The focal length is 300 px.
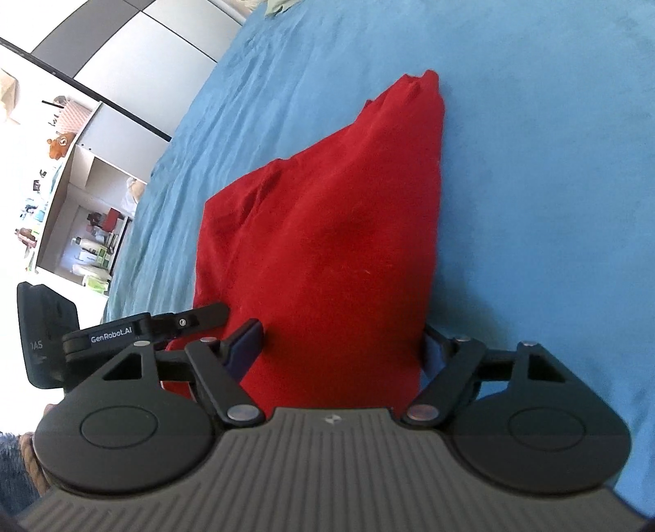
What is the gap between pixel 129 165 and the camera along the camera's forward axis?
2.623 feet

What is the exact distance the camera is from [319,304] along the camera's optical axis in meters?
0.124

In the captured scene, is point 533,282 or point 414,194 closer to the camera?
point 533,282

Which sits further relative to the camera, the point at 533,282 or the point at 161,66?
the point at 161,66

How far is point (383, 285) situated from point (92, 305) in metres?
1.325

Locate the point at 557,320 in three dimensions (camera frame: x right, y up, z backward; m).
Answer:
(0.094, -0.026, -0.101)

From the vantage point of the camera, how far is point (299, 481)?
4.1 cm

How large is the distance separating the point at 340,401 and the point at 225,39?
5.250 ft

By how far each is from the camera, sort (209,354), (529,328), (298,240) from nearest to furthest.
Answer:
(209,354) → (529,328) → (298,240)

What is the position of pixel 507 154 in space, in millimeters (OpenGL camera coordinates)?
(95, 56, -141)

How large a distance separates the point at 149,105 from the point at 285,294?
1.129m

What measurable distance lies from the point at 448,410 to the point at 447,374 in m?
0.014

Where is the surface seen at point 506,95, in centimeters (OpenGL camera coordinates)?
(10.9, 10.2, -15.1)

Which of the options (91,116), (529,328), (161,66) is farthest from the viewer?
(161,66)

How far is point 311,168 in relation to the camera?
0.684ft

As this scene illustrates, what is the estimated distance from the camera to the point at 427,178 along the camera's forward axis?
152mm

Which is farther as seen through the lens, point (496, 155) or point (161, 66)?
point (161, 66)

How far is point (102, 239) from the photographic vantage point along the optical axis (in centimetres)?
103.4

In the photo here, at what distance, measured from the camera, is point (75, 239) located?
0.963 meters

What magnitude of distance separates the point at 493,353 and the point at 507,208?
0.083 m

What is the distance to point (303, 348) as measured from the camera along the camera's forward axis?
0.122 meters

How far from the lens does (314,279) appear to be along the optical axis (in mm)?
129

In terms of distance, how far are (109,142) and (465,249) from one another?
1.057 meters
